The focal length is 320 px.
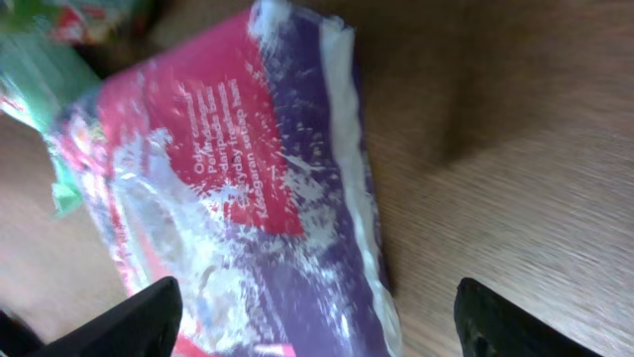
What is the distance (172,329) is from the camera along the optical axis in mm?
91

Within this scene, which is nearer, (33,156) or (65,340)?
(65,340)

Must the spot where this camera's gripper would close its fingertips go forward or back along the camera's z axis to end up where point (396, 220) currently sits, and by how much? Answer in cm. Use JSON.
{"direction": "forward", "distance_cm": 4.3}

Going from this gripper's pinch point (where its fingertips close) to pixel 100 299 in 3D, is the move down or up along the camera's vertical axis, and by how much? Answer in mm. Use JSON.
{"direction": "down", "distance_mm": 81}

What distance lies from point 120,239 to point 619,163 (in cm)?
17.7

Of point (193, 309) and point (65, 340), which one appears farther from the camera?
point (193, 309)

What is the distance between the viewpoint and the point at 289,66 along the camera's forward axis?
3.22 inches

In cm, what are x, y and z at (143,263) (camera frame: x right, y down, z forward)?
(-6.4, 3.2, 11.9)

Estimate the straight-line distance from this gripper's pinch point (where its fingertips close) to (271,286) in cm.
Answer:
1.4

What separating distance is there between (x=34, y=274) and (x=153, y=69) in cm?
39.5

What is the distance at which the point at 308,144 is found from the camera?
8.8cm

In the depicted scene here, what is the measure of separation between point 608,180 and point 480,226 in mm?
41

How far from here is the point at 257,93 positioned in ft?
0.27

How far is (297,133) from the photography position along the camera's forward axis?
85 mm

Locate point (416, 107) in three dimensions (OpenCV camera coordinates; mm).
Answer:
(38, -26, 120)

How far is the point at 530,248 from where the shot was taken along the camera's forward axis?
11.7 cm

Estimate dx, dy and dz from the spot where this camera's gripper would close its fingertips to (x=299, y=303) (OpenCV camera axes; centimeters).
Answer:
(-0.4, 0.5, 0.6)

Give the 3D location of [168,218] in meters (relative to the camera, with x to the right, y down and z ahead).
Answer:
(-0.046, 0.013, 0.102)

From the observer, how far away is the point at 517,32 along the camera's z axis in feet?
0.33

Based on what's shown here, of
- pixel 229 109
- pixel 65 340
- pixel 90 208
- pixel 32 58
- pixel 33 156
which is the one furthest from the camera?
pixel 33 156

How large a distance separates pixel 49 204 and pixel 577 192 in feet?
1.22

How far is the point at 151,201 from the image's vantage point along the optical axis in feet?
0.34

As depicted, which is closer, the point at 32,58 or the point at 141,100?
the point at 141,100

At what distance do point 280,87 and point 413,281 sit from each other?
107 millimetres

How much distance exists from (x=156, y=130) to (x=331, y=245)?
0.06m

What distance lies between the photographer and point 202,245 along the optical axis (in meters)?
0.10

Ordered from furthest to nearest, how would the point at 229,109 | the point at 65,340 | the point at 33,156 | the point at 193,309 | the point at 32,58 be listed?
the point at 33,156
the point at 32,58
the point at 193,309
the point at 229,109
the point at 65,340
